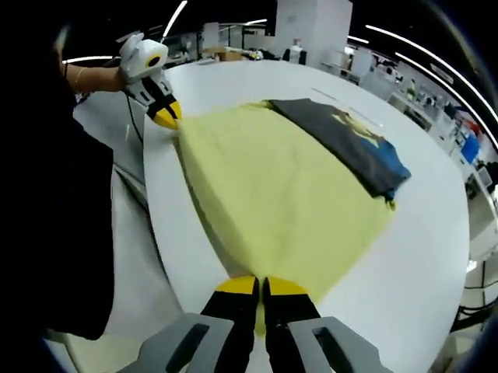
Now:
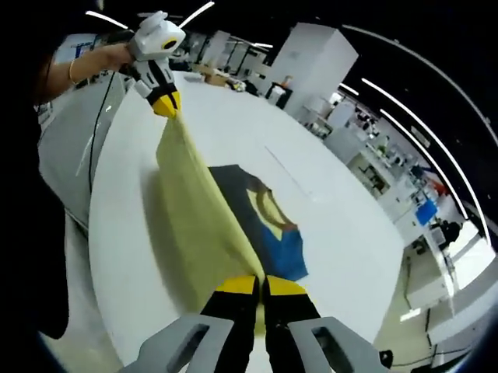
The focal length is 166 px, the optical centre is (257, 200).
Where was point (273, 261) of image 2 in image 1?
[383, 165]
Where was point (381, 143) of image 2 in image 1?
[409, 86]
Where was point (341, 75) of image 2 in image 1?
[346, 28]
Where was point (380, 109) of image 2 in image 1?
[396, 53]
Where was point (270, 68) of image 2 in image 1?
[275, 37]
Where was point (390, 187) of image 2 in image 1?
[431, 126]
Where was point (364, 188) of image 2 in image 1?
[413, 120]
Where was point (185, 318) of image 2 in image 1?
on the gripper
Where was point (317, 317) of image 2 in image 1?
on the gripper
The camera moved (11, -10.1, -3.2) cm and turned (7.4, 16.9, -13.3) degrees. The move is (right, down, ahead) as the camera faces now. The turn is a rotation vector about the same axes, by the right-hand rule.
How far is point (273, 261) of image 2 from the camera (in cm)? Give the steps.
In image 1: (383, 165)
Lens distortion: too large to triangulate
Estimated depth ~ 29.7 cm
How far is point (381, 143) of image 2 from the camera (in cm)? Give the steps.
In image 1: (409, 86)
Lens distortion: too large to triangulate
Estimated depth ~ 417.5 cm
